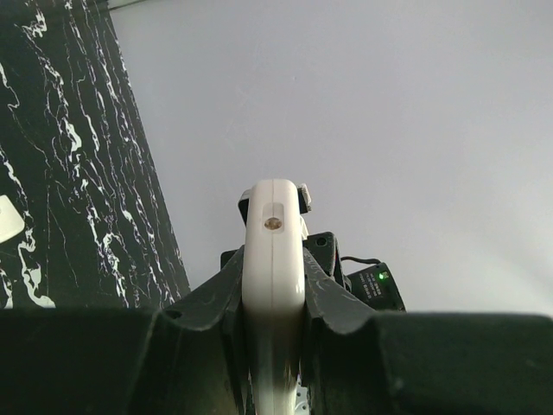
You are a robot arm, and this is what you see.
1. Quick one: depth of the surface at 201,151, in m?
0.750 m
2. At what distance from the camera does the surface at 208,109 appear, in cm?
74.1 cm
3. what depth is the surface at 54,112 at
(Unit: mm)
401 mm
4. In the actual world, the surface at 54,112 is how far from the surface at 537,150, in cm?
91.9 cm
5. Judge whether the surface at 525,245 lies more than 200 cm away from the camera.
no
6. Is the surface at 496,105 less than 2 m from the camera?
yes
